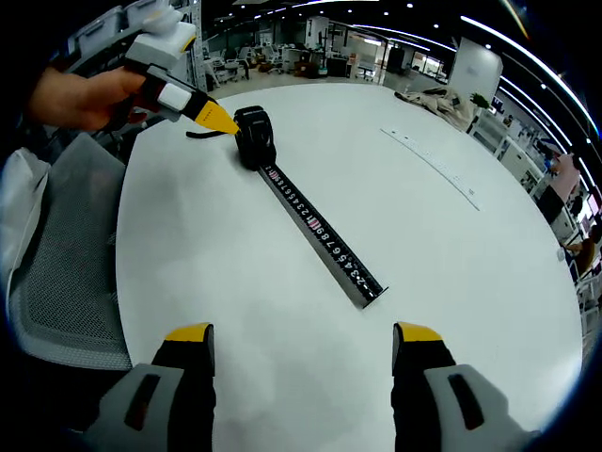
**Report the depth value at the case at (255, 137).
[A] 0.52 m [B] 0.36 m [C] 0.25 m [D] 0.76 m**
[C] 0.25 m

**Report the depth value at the blade at (320, 231).
[A] 0.22 m [B] 0.42 m**
[A] 0.22 m

**Report the depth value at the point at (450, 241).
[A] 0.23 m [B] 0.42 m [C] 0.77 m**
[A] 0.23 m

**Report the depth value at the point at (413, 301).
[A] 0.18 m [B] 0.32 m [C] 0.10 m**
[A] 0.18 m

